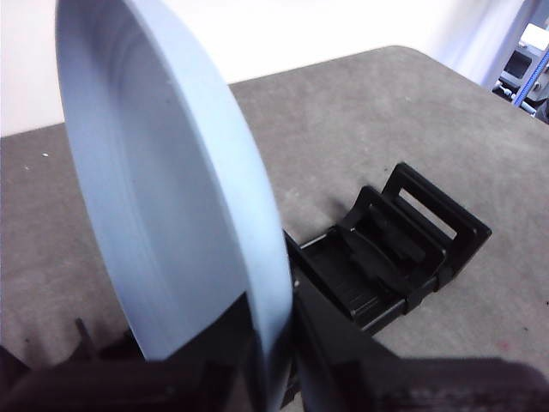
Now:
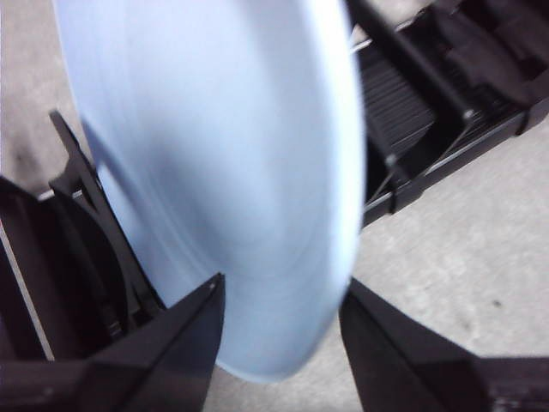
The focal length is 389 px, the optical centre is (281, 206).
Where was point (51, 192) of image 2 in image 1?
hidden
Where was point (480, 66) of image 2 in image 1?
[372, 265]
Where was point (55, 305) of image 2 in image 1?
out of view
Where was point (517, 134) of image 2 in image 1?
[404, 314]
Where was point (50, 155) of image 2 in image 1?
[51, 340]
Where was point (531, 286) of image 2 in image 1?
out of view
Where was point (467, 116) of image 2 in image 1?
[352, 313]
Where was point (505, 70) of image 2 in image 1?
[389, 268]
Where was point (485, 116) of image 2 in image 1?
[380, 300]
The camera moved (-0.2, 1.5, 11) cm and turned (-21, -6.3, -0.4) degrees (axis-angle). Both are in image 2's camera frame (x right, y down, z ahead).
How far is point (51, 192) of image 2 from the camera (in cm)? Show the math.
Same point in image 1: hidden, so can't triangulate
Depth by eye ≈ 23.7 cm
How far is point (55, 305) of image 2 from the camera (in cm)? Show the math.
Same point in image 1: out of view, so can't triangulate
Depth by eye ≈ 18.3 cm
